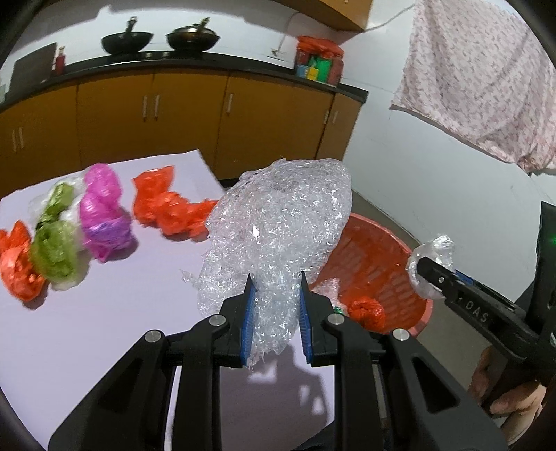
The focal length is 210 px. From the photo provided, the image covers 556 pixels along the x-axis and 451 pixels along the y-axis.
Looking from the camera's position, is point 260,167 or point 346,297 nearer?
point 346,297

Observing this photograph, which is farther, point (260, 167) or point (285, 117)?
point (260, 167)

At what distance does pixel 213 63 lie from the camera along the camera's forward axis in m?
0.761

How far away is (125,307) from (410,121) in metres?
1.727

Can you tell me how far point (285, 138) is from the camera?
51.55 inches

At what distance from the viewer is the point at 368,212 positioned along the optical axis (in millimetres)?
1512

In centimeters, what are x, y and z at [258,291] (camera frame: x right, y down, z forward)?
(-1.0, 3.5, 10.9)

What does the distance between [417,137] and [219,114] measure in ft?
4.306

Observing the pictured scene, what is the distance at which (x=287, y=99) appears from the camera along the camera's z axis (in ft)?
3.689

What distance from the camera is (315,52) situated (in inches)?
51.34

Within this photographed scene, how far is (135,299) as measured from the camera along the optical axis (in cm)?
17.1

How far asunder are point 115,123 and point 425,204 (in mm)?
1920

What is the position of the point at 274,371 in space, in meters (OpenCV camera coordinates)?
(-0.003, 0.127, 0.154)

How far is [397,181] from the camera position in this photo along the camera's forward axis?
1.414 m

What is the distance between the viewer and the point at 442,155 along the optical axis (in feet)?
3.516

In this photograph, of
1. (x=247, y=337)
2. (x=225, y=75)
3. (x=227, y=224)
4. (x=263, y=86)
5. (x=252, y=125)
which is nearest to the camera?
(x=247, y=337)

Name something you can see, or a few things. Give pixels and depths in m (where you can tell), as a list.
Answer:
- bubble wrap (278, 222): 0.126 m
- desk (104, 330)

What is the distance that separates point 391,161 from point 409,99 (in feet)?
1.682
